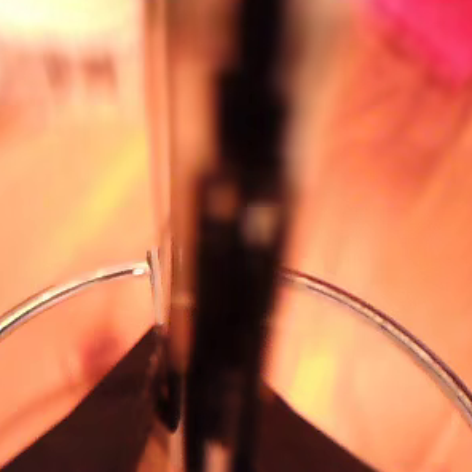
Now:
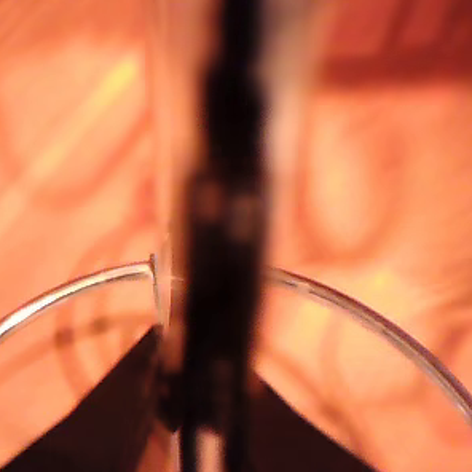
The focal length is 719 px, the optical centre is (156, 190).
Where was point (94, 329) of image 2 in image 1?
out of view
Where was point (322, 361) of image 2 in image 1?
out of view
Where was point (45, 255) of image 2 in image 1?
out of view
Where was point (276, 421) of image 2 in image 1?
on the gripper
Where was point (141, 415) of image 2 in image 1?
on the gripper
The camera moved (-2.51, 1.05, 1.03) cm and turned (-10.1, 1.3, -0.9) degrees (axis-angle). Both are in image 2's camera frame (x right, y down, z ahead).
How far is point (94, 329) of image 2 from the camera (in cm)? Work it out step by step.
Same point in image 1: out of view, so can't triangulate
Estimated depth ≈ 22.1 cm
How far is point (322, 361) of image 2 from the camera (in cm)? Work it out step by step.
Same point in image 1: out of view, so can't triangulate
Estimated depth ≈ 21.7 cm
